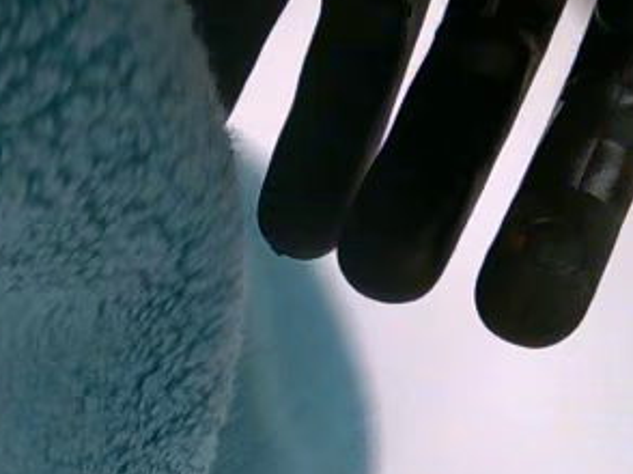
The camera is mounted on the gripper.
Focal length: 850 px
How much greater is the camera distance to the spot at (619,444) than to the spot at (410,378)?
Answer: 2.7 inches
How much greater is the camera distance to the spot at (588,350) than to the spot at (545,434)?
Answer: 2.7 inches
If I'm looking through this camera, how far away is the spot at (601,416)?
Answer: 17.2 inches
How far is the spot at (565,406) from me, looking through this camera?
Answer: 16.6 inches
